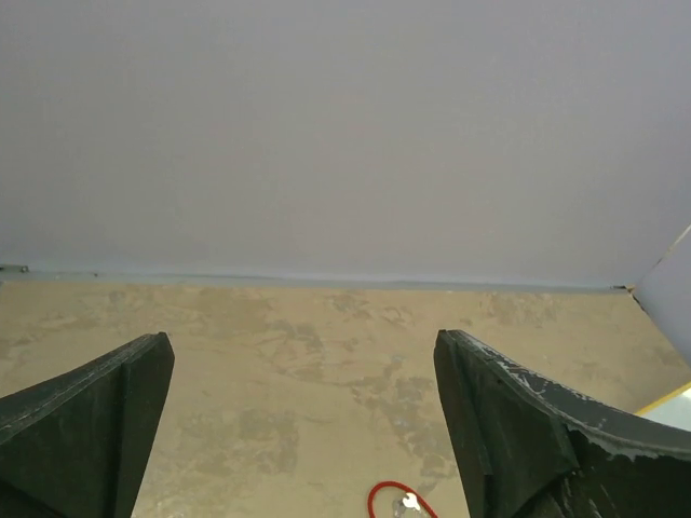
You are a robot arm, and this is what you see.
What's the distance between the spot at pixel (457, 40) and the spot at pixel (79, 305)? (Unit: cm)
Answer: Around 60.4 centimetres, point to point.
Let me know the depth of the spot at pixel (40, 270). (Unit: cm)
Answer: Depth: 65.9 centimetres.
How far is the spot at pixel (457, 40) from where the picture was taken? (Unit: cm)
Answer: About 55.5 centimetres.
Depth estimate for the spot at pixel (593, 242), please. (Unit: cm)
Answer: 85.9 centimetres, roughly.
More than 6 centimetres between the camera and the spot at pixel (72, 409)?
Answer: Yes.
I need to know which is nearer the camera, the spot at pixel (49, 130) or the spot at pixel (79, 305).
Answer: That's the spot at pixel (49, 130).
